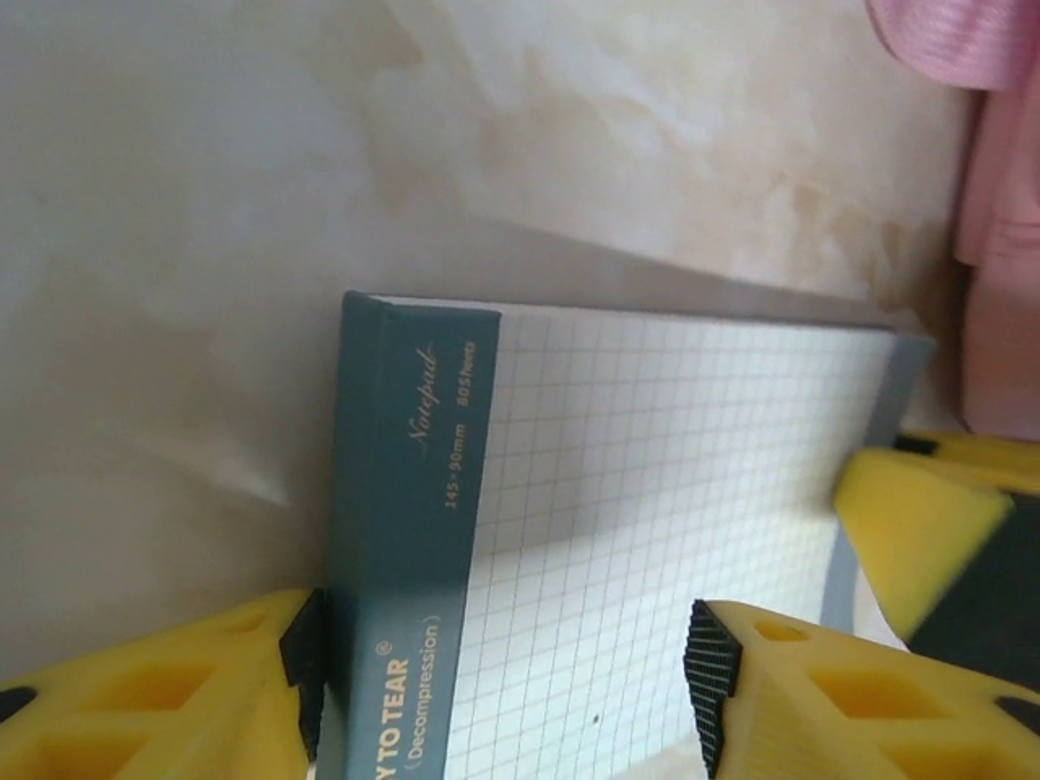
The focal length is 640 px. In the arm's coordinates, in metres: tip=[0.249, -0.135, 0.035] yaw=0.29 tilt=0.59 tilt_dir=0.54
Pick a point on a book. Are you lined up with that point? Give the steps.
Book: at (662, 454)
Where the gripper would land: (481, 594)
Gap right in the image ≈ 0.039 m
Gap up in the image ≈ 0.015 m
Image right, in the arm's axes = (cos(yaw), sin(yaw)) = (cos(0.29), sin(0.29)) = (0.958, 0.286)
Image up, in the arm's axes = (-sin(yaw), cos(yaw)) = (-0.286, 0.958)
Move = gap right × image right + gap up × image up = 0.039 × (0.958, 0.286) + 0.015 × (-0.286, 0.958) = (0.033, 0.026) m
Goal = tip + move = (0.249, -0.135) + (0.033, 0.026) = (0.282, -0.109) m
Length of the move = √(0.033² + 0.026²) = 0.042 m
Lined up (within 0.02 m)? 0.042 ≥ 0.02, so no
